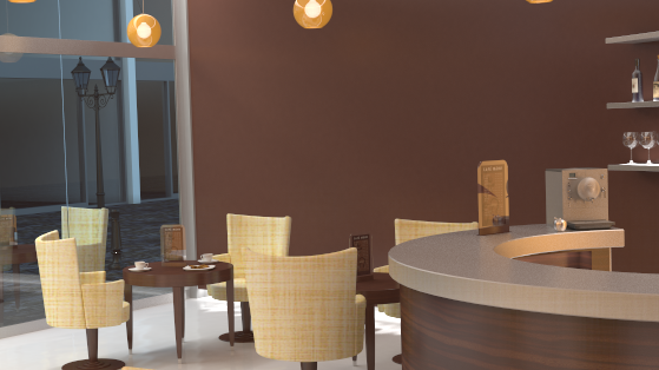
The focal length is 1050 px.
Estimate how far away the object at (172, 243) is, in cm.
827.5
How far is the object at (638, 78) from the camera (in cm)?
707.8
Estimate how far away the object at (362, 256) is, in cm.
714.5
